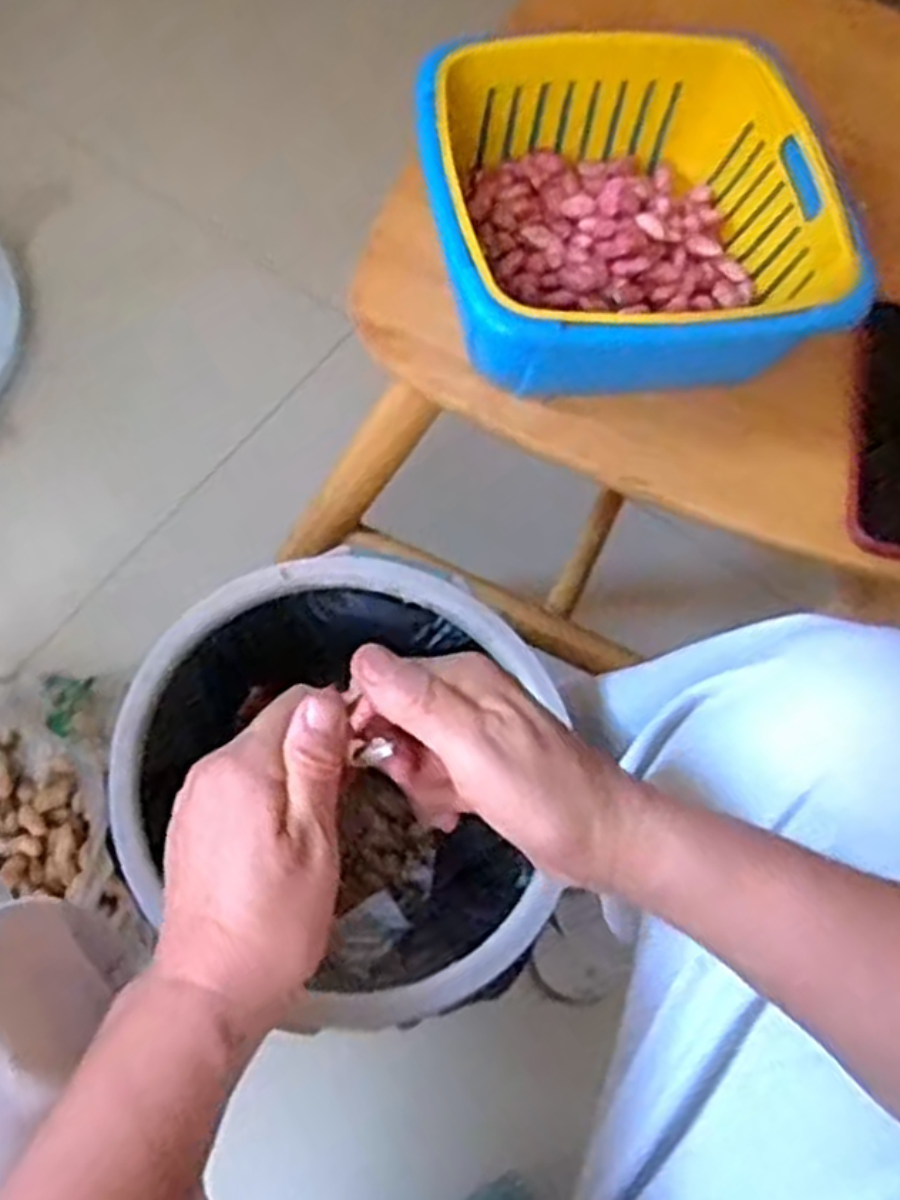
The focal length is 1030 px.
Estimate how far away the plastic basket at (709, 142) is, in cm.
53.0
